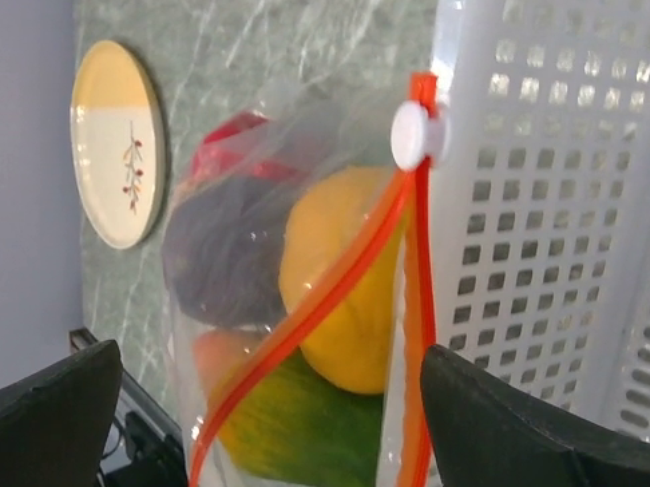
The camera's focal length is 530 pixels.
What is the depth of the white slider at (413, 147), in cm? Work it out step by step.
Actual span ≈ 1.9 cm
Endpoints: (408, 172), (424, 107)
Span in pixels = √((424 − 408)² + (172 − 107)²) = 67 px
Depth = focal length × actual span ÷ span in pixels = 530 × 1.9 ÷ 67 = 15.0 cm
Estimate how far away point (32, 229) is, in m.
0.684
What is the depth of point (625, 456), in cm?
7.0
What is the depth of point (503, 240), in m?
0.177
